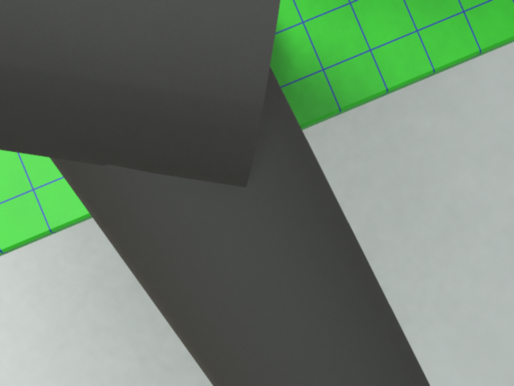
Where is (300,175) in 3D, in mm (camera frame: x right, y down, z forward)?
(15, -6, 362)

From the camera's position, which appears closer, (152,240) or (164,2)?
(164,2)

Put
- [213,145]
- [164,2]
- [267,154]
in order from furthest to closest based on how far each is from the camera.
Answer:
[267,154], [213,145], [164,2]

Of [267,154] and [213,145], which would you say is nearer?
[213,145]

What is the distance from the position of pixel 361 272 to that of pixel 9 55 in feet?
0.557

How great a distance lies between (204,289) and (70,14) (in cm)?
11.8

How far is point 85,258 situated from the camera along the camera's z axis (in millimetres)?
1632

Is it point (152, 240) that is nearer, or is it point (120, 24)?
point (120, 24)

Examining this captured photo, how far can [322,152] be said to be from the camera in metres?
1.660

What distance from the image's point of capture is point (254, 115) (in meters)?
0.294

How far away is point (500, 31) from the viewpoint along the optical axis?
77.9cm

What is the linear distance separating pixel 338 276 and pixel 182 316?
58 mm

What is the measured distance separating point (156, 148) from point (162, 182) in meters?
0.027

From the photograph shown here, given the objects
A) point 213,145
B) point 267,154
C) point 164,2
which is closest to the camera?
point 164,2

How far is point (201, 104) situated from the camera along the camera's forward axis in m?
0.293

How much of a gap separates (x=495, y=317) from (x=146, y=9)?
1.453 m

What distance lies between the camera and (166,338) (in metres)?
1.631

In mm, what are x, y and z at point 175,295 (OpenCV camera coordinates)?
(-28, 36, 372)

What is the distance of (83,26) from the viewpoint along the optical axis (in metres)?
0.284

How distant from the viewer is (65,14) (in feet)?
0.929

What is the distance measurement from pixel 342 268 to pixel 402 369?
0.224ft

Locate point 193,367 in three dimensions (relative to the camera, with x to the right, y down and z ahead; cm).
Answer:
(-9.6, 26.6, 163.0)

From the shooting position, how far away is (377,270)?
165.4 centimetres
